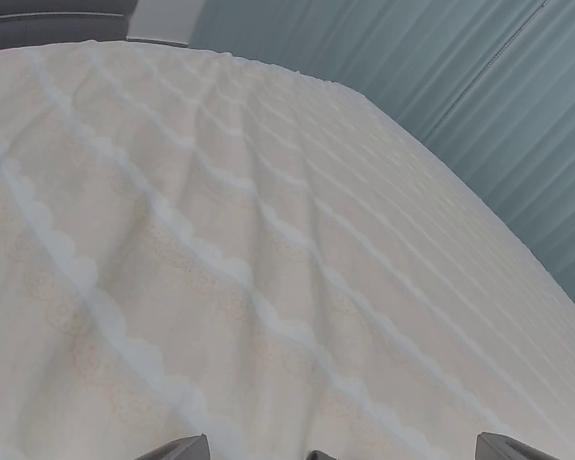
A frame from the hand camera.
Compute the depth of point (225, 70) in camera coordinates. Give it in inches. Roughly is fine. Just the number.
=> 20
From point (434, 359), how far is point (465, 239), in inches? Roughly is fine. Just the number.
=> 15
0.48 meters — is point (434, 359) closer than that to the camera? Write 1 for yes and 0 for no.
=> 1
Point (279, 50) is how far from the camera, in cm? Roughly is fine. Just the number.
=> 163
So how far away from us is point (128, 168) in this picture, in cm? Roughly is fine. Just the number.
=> 22
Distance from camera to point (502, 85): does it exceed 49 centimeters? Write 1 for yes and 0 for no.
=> 1
